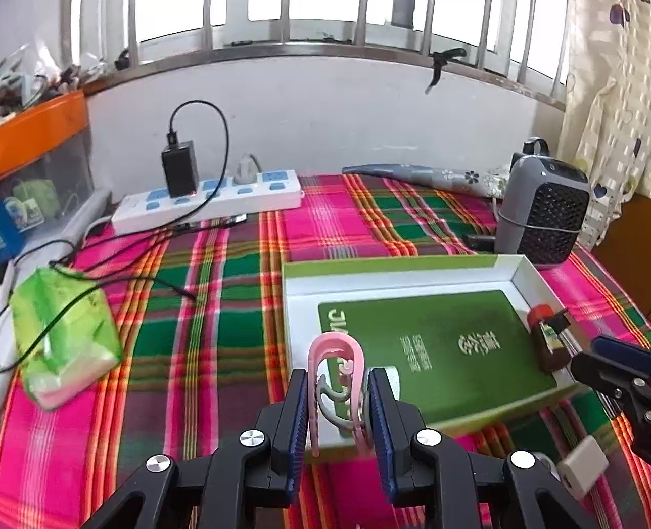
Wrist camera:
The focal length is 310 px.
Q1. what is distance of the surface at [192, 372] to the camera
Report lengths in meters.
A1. I'd estimate 0.198 m.

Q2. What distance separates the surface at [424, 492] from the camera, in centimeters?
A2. Depth: 5.7 cm.

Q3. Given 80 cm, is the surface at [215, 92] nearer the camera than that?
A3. Yes

